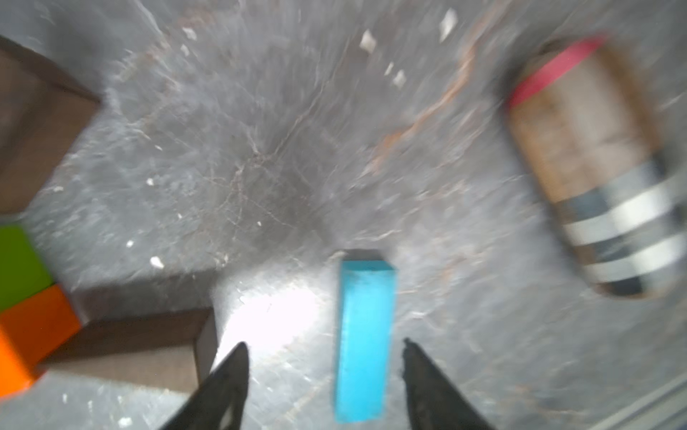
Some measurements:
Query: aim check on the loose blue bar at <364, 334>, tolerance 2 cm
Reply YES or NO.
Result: NO.
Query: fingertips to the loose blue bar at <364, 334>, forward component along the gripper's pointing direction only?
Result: Approximately 3.2 cm.
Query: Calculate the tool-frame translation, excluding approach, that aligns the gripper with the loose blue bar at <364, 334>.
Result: 1.8 cm right and 3.1 cm down.
